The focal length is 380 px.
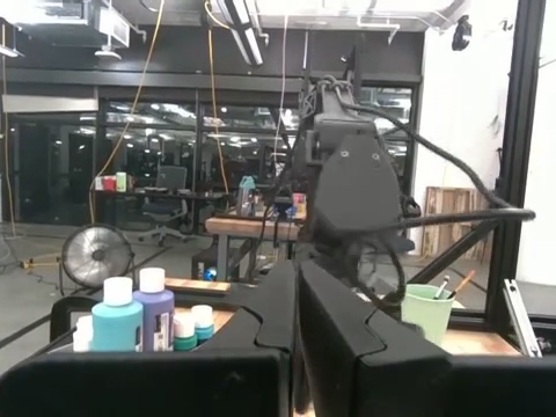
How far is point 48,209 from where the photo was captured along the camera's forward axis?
15.688 feet

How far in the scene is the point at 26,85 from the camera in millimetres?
4584

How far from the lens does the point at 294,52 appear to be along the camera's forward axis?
459.1cm

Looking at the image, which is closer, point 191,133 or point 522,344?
point 522,344

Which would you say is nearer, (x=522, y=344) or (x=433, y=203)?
(x=522, y=344)

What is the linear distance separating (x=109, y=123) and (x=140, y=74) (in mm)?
726

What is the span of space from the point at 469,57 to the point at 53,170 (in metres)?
5.236

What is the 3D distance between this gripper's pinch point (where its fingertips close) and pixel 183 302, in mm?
724

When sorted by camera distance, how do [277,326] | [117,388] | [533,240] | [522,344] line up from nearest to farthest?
[117,388]
[277,326]
[522,344]
[533,240]

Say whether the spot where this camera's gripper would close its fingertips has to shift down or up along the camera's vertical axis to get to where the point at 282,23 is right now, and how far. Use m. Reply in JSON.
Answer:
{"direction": "up", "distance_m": 2.211}

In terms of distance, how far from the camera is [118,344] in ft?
1.320

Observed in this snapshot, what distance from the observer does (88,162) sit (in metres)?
4.716

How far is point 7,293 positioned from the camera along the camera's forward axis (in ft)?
9.544

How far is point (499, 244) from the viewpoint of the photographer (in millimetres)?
729

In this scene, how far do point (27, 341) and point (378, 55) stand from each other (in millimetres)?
4567

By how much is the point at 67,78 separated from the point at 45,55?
398 millimetres

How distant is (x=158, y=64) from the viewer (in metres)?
4.592

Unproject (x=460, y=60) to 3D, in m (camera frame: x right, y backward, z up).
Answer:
(2.114, -4.378, 1.712)

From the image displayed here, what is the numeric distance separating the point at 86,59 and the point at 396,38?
150.79 inches

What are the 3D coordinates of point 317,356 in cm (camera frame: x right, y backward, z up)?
(0.8, -7.9, -3.1)

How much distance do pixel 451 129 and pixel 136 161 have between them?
3.866 metres

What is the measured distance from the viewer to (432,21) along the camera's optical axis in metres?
4.316

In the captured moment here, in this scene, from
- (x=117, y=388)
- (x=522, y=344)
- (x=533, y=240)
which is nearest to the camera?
(x=117, y=388)

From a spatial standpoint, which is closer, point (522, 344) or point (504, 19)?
point (522, 344)

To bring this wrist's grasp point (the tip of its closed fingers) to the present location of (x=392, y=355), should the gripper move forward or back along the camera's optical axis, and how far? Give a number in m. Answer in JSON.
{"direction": "back", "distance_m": 0.053}

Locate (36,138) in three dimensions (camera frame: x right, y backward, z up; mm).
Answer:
(-3064, -4668, 889)

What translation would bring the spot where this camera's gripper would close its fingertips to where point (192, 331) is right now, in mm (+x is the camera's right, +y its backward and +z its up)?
(-118, -369, -139)
